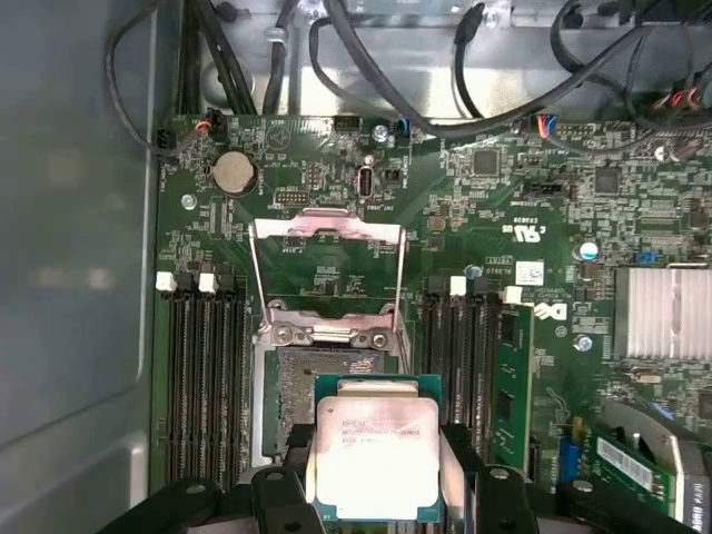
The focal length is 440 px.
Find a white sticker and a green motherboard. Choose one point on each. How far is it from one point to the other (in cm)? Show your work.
White sticker: pixel (530, 272), depth ≈ 21.2 cm
Green motherboard: pixel (501, 210), depth ≈ 21.3 cm
Difference in the image plane ≈ 3.3 cm
Depth difference = 21.3 − 21.2 = 0.1 cm
Total distance = √(difference in the image plane² + depth difference²) = √(3.3² + 0.1²) = 3.3 cm
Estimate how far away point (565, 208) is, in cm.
21.2
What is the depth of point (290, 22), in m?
0.232
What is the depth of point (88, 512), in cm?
18.2
